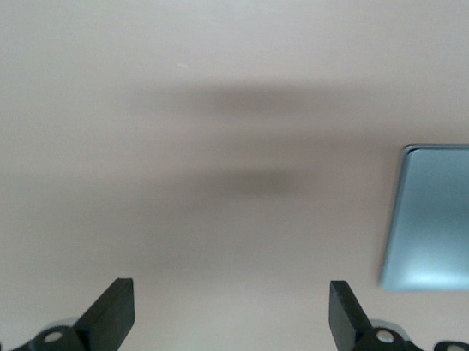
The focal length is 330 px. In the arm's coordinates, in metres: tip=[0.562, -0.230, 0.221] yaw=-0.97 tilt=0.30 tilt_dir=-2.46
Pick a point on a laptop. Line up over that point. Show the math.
Laptop: at (458, 239)
Going straight down, the gripper lands at: (238, 140)
Offset right in the picture ≈ 0.277 m
Offset up in the picture ≈ -0.140 m
Picture right, in the arm's axes = (cos(yaw), sin(yaw)) = (cos(-0.97), sin(-0.97)) = (0.565, -0.825)
Picture up, in the arm's axes = (-sin(yaw), cos(yaw)) = (0.825, 0.565)
Move = offset right * picture right + offset up * picture up = 0.277 * (0.565, -0.825) + (-0.140) * (0.825, 0.565) = (0.041, -0.308) m
Target = tip + move = (0.562, -0.230) + (0.041, -0.308) = (0.603, -0.538) m
Distance to move = sqrt(0.041^2 + (-0.308)^2) = 0.311 m
Lined up before the move (within 0.02 m)? 0.311 >= 0.02, so no
